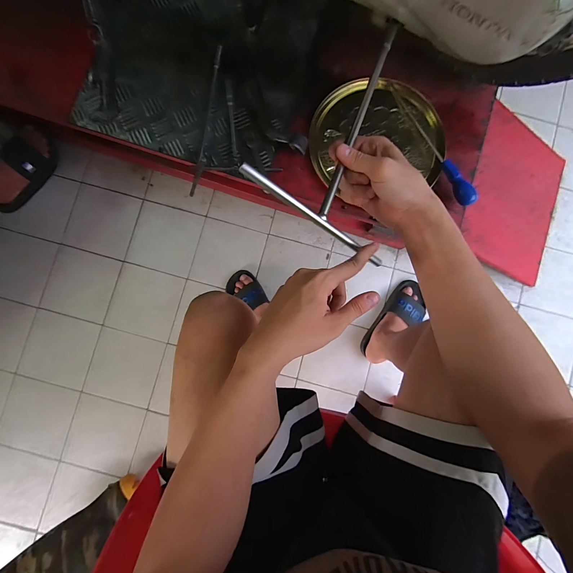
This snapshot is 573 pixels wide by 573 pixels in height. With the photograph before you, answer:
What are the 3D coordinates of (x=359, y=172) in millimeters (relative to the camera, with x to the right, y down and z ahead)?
(81, -126, 314)

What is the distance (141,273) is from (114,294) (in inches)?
3.98

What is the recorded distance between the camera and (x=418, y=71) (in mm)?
584

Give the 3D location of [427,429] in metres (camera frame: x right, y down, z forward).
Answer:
(0.171, 0.173, 0.347)

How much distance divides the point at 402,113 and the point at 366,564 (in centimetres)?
69.3

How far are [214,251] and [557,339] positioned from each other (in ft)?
3.563

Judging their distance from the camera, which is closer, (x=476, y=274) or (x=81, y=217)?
(x=476, y=274)

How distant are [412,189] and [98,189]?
3.128 ft

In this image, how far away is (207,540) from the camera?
0.813 ft

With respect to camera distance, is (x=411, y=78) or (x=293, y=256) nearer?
(x=411, y=78)

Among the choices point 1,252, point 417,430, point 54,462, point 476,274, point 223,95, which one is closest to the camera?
point 476,274

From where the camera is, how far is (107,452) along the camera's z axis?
822 mm

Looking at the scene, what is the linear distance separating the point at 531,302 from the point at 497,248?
21.5 cm

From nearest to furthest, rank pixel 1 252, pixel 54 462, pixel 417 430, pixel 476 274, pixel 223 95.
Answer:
1. pixel 476 274
2. pixel 417 430
3. pixel 223 95
4. pixel 54 462
5. pixel 1 252

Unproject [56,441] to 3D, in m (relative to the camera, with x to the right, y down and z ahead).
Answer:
(-0.663, 0.446, 0.822)

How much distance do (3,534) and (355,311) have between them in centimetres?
122.8

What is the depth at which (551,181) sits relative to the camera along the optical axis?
0.892 metres

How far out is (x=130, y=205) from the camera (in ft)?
2.908

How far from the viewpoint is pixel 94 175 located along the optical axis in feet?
2.946

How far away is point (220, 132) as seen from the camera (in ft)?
1.830

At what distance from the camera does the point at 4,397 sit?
2.768ft

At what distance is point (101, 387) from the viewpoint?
0.847 m
